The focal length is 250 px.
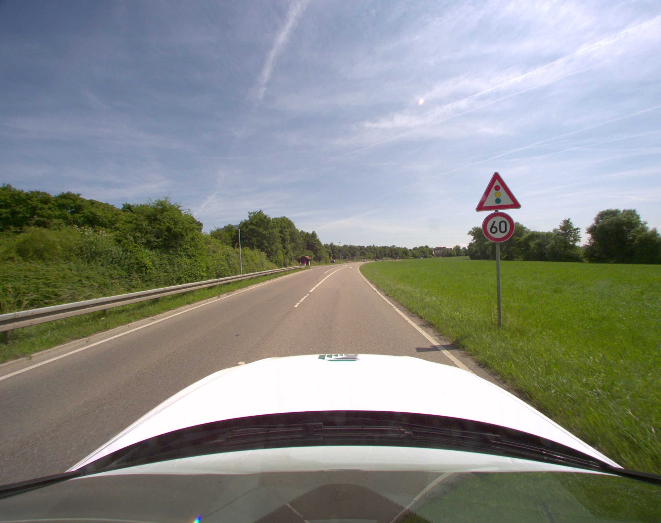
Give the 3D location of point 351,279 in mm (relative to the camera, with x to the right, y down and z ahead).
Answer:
(1328, 1590, 20130)

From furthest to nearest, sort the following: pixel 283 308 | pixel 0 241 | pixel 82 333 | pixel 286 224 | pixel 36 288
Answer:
pixel 286 224
pixel 0 241
pixel 36 288
pixel 283 308
pixel 82 333

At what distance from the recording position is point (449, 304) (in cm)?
735

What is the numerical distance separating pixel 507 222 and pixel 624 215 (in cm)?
8541

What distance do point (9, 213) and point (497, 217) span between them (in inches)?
913

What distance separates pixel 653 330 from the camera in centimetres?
464

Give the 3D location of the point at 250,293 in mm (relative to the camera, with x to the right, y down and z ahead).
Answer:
(-4187, 1647, 12198)

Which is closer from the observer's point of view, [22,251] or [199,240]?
[22,251]

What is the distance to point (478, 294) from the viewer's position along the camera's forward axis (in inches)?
365

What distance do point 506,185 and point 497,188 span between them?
0.19 meters

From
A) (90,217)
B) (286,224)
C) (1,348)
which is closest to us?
(1,348)

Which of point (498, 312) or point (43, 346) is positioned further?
point (498, 312)

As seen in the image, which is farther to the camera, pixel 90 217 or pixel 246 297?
pixel 90 217

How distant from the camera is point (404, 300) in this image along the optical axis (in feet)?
28.8

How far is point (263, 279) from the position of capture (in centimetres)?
1892

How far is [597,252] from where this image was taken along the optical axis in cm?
6683

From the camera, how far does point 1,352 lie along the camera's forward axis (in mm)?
4102

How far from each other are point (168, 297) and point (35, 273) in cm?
461

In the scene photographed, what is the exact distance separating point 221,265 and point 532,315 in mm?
22243

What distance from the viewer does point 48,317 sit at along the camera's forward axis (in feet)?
16.6

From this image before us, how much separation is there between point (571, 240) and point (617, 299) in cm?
9729

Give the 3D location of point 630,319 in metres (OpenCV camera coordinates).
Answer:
(6.05, 1.20, 5.06)

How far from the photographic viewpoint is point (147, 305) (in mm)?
7861
